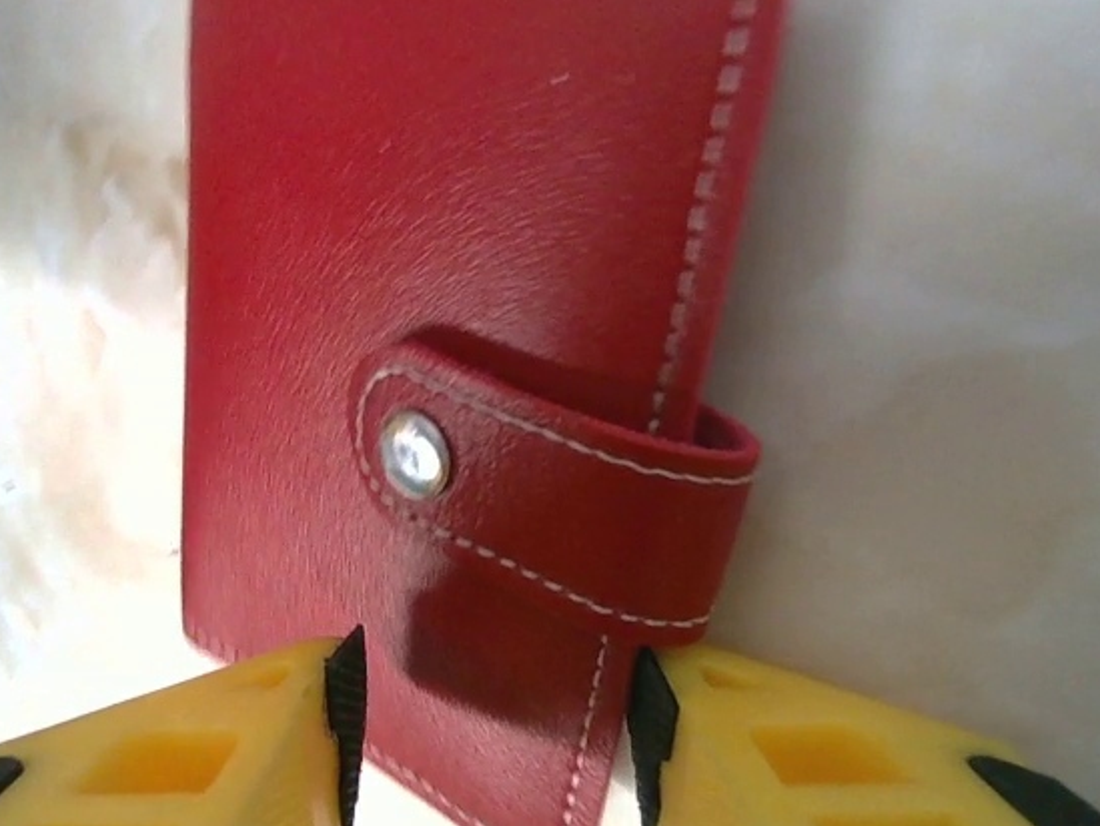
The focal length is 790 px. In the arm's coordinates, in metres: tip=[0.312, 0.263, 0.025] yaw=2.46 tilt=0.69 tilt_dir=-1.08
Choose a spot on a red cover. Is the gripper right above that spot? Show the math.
Red cover: at (475, 143)
Going straight down, the gripper lands at: (496, 675)
Error right in the picture ≈ 0.000 m
Error up in the picture ≈ 0.060 m
Picture right, in the arm's axes = (cos(yaw), sin(yaw)) = (cos(2.46), sin(2.46)) = (-0.777, 0.630)
Picture up, in the arm's axes = (-sin(yaw), cos(yaw)) = (-0.630, -0.777)
Move = error right * picture right + error up * picture up = 0.000 * (-0.777, 0.630) + 0.060 * (-0.630, -0.777) = (-0.038, -0.047) m
Target = tip + move = (0.312, 0.263) + (-0.038, -0.047) = (0.274, 0.216) m
Distance to move = sqrt((-0.038)^2 + (-0.047)^2) = 0.060 m
Lined up (within 0.02 m)? 0.060 >= 0.02, so no
